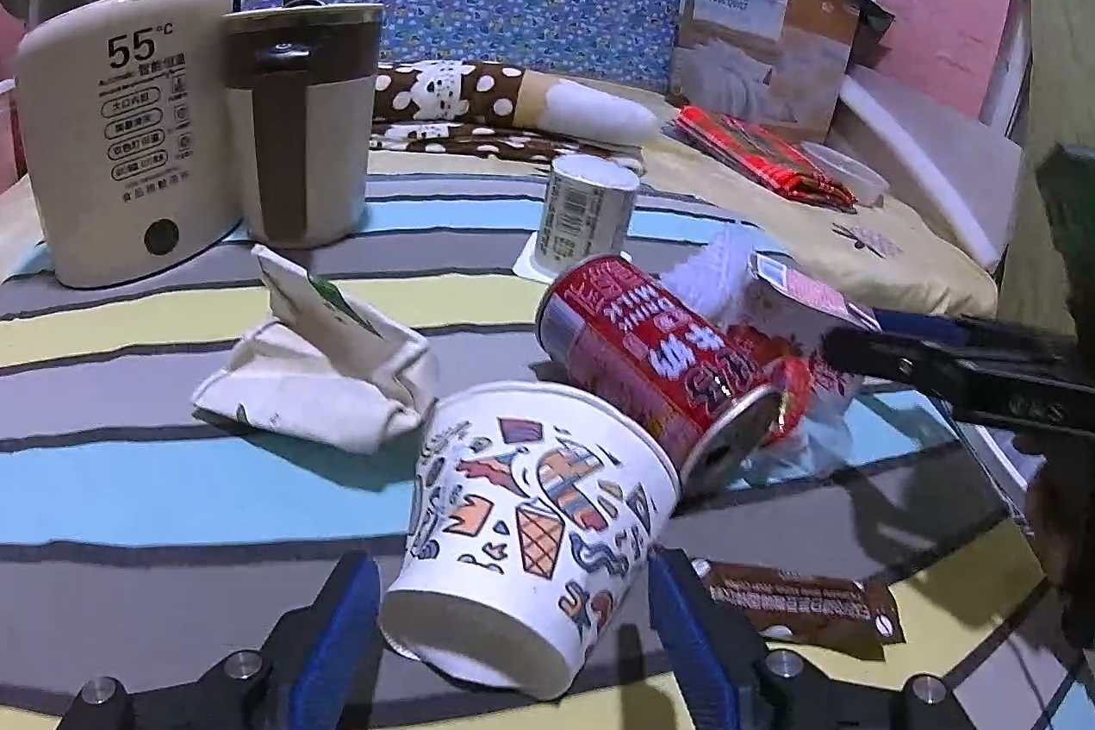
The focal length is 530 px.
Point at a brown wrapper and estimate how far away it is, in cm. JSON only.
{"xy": [847, 615], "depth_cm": 13.8}
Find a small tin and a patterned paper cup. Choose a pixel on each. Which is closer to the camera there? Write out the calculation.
Small tin: at (588, 207), depth ≈ 24.4 cm
Patterned paper cup: at (545, 495), depth ≈ 12.3 cm
Compare the depths: 12.3 < 24.4
Closer to the camera: patterned paper cup
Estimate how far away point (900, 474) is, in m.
0.209
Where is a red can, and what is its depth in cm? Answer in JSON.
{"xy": [621, 335], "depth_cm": 17.1}
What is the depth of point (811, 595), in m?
0.143
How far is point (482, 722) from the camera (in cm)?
11.7
